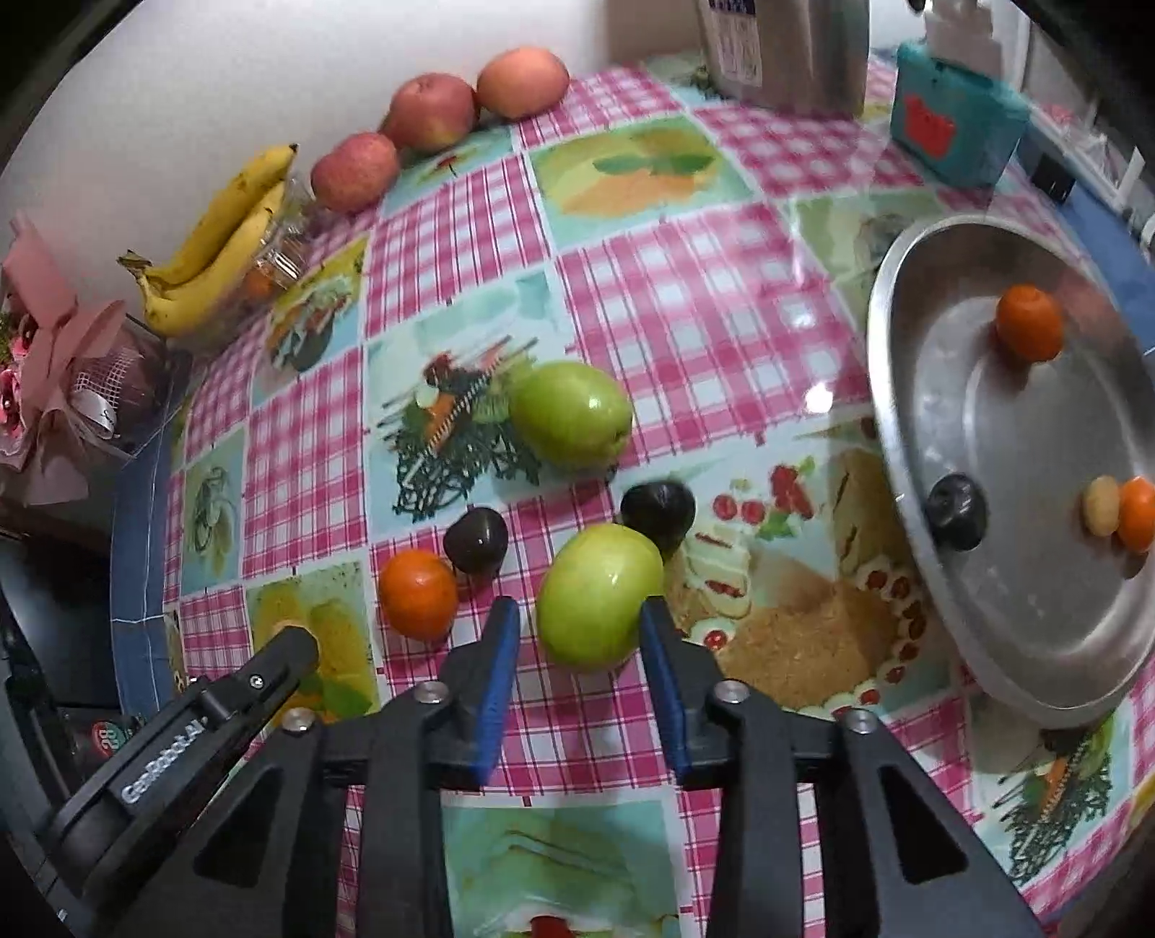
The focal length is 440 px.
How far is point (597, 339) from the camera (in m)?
0.192
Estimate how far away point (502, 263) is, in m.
0.220
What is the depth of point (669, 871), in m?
0.127
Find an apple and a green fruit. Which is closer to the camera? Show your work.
Apple: at (351, 177), depth: about 25.2 cm
Green fruit: at (599, 581), depth: about 11.9 cm
Depths: 11.9 < 25.2
Closer to the camera: green fruit
